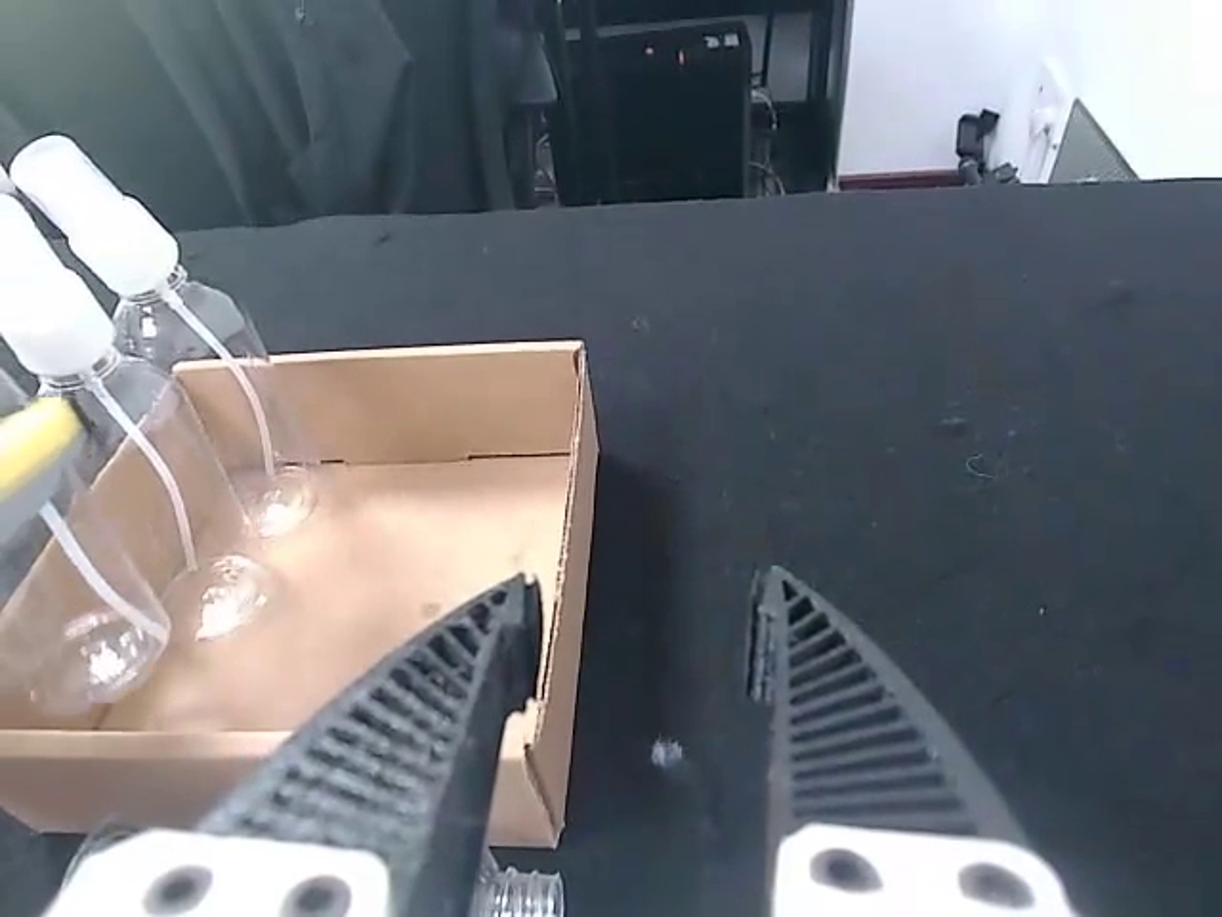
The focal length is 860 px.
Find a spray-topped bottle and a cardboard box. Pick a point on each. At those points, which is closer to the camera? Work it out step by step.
Spray-topped bottle: pixel (172, 319), depth ≈ 25.3 cm
Cardboard box: pixel (461, 449), depth ≈ 31.3 cm
Compare the depths: 25.3 < 31.3
Answer: spray-topped bottle
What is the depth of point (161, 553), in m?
0.285
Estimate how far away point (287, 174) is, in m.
0.660
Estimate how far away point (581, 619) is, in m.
0.258
